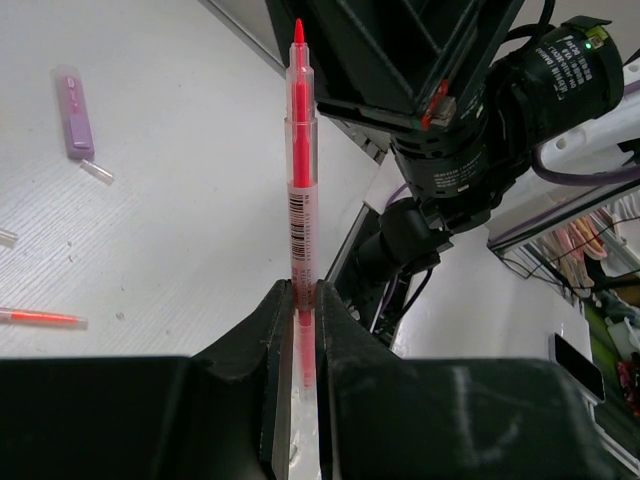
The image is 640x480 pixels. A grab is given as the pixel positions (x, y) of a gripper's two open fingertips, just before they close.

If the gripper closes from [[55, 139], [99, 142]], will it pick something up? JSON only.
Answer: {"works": true}

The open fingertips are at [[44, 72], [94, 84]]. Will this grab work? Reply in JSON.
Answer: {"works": false, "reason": "slips"}

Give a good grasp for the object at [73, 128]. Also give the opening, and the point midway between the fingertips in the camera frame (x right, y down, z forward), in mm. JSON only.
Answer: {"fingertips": [[50, 114], [98, 120]], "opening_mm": 44, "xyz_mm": [-265, -137, 415]}

